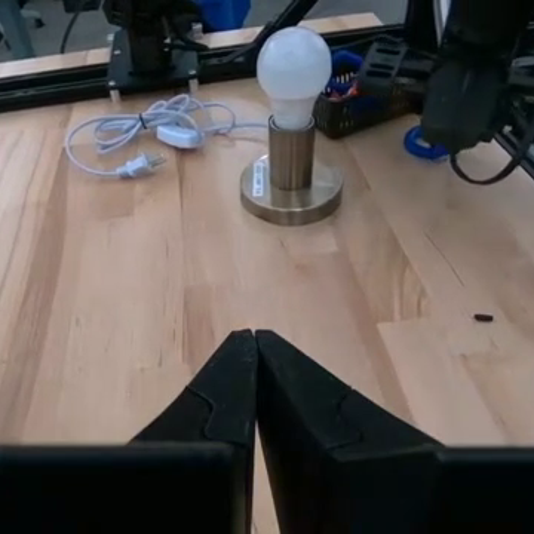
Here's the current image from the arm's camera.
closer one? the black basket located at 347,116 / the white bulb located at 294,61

the white bulb

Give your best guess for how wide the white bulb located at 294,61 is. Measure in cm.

5.4 centimeters

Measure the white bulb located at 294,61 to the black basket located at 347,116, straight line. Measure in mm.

172 millimeters

